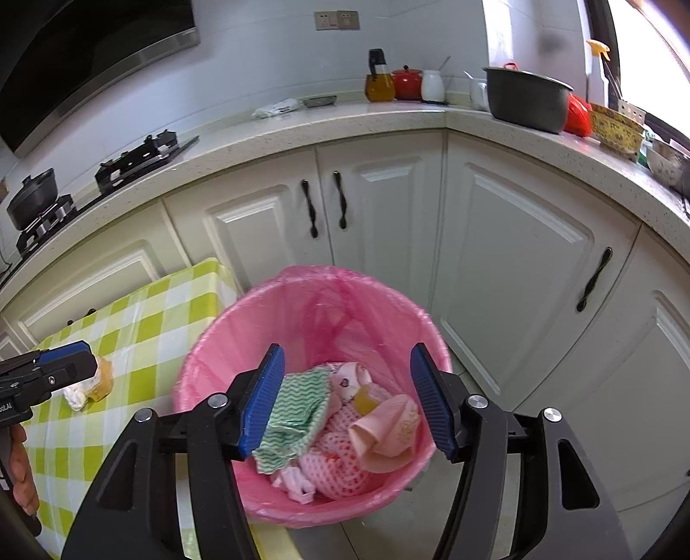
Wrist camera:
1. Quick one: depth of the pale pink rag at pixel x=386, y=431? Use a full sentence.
Relative to the camera, the pale pink rag at pixel x=386, y=431 sits at a depth of 0.219m.
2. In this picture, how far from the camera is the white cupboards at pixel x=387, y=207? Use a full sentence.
The white cupboards at pixel x=387, y=207 appear at a camera distance of 0.570m.
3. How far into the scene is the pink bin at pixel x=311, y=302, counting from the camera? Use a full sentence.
The pink bin at pixel x=311, y=302 is at a depth of 0.295m.
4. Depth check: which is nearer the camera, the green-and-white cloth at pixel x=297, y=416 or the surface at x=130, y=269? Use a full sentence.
The green-and-white cloth at pixel x=297, y=416 and the surface at x=130, y=269 differ in depth, and the closer of them is the green-and-white cloth at pixel x=297, y=416.
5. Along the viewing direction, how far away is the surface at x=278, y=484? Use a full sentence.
From where the picture was taken, the surface at x=278, y=484 is about 0.208m away.
